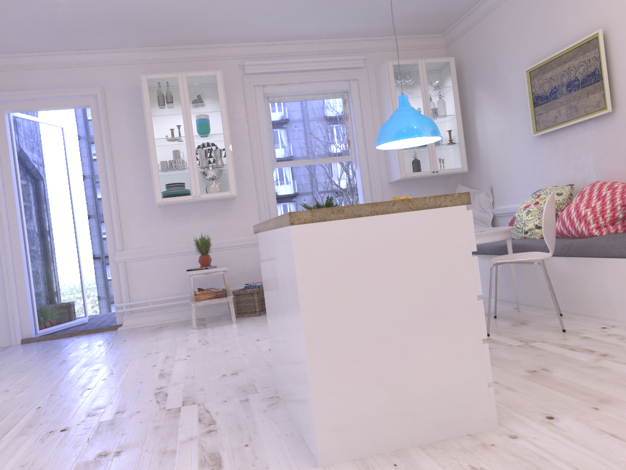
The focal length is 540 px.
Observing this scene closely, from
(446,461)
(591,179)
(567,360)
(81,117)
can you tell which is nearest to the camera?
(446,461)

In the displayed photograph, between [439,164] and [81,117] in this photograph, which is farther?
[81,117]

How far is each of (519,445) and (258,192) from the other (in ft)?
15.1

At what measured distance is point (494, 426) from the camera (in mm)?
1916

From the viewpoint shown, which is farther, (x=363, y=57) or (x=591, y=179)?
(x=363, y=57)

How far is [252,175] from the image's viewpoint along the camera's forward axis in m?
6.03

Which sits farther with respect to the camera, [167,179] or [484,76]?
[484,76]

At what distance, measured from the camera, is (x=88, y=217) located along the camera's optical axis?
347 inches

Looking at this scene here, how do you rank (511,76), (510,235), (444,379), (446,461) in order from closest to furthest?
1. (446,461)
2. (444,379)
3. (510,235)
4. (511,76)

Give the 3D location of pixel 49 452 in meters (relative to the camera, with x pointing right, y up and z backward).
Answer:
(-1.08, -0.89, -2.23)

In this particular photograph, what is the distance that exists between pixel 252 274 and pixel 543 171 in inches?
124

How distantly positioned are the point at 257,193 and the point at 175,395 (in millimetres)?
3415

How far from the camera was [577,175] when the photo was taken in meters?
4.61

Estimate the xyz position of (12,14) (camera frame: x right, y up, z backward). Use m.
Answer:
(-2.58, 1.89, -4.65)

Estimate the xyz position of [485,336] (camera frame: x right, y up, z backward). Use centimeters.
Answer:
(61, -36, -191)

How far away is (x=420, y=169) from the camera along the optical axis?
6.03 m

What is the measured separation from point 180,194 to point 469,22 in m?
3.65

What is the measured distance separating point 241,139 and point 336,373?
180 inches

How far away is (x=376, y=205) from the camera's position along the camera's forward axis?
1841 mm

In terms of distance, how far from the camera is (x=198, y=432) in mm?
2247

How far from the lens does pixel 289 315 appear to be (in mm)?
2033

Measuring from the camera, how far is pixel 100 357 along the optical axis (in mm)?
4250

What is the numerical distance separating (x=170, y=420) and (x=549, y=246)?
7.89ft
